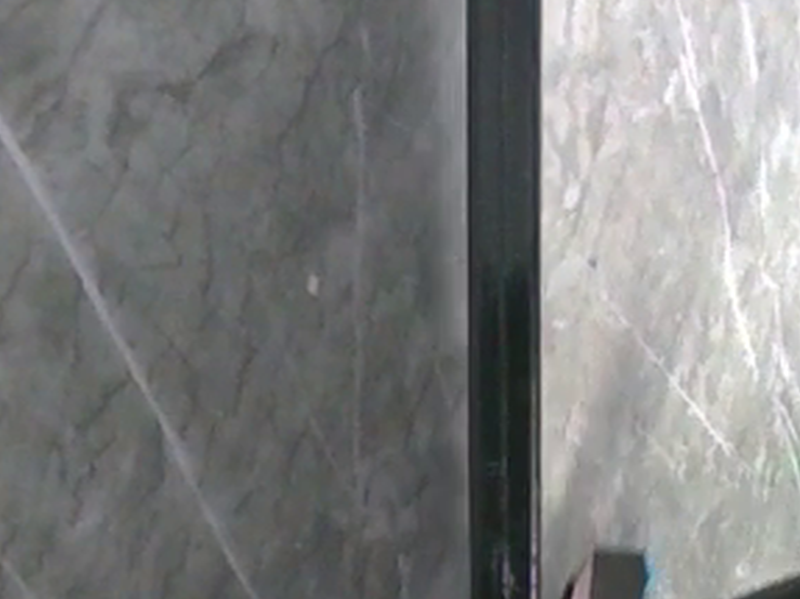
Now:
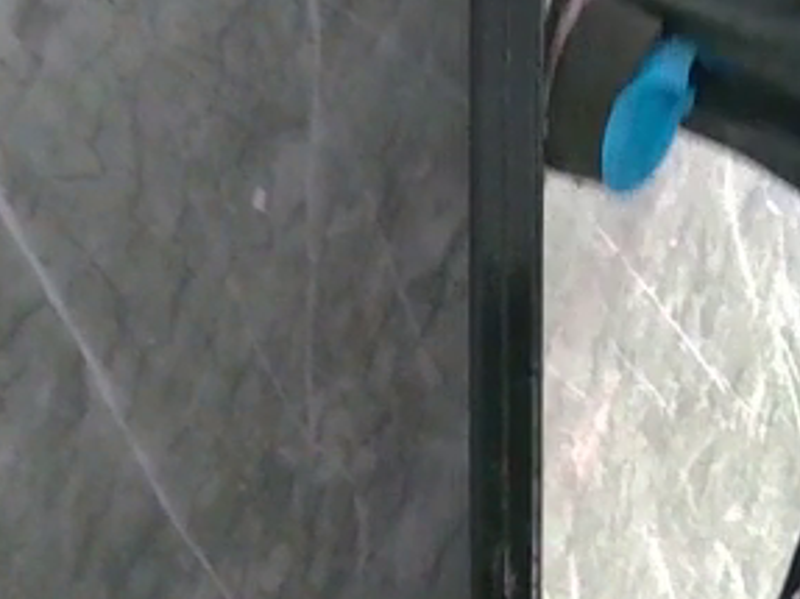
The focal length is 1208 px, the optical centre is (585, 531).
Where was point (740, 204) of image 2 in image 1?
[738, 280]
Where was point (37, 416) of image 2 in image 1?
[122, 482]
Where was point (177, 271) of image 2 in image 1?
[242, 350]
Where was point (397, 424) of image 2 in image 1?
[434, 487]
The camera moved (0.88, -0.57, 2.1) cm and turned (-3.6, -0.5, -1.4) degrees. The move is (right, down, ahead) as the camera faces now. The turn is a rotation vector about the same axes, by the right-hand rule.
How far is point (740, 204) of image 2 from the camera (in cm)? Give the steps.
In image 1: (738, 280)
Lens distortion: small
With the camera's turn undone = (738, 280) rotated by (3.6, 0.5, 1.4) degrees = (758, 203)
Parallax in x = 758 - 740 = 18 px
Pixels from centre = 758 - 585 = 173 px
Depth = (focal length × move right - pixels from centre × move ahead) / parallax = (1208 × 0.88 - 173 × 2.1) / 18 = (1063.04 - 363.3) / 18 = 699.74 / 18 = 38.9 cm
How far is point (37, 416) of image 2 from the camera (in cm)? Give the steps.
In image 1: (122, 482)
Lens distortion: small
With the camera's turn undone = (122, 482) rotated by (3.6, 0.5, 1.4) degrees = (134, 395)
Parallax in x = 134 - 37 = 97 px
Pixels from centre = 134 - 585 = -451 px
Depth = (focal length × move right - pixels from centre × move ahead) / parallax = (1208 × 0.88 - (-451) × 2.1) / 97 = (1063.04 - (-947.1)) / 97 = 2010.14 / 97 = 20.7 cm
